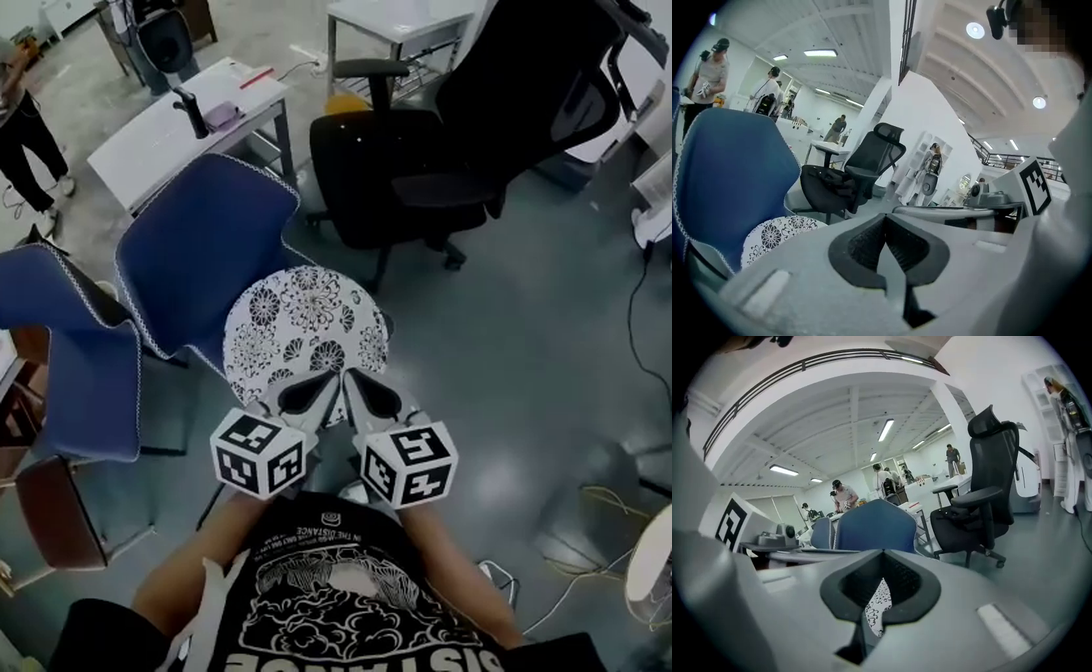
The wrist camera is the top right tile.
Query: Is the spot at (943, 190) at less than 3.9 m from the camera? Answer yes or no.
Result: yes
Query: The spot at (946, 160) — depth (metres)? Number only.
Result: 2.66
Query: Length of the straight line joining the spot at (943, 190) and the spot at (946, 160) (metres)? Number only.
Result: 0.92
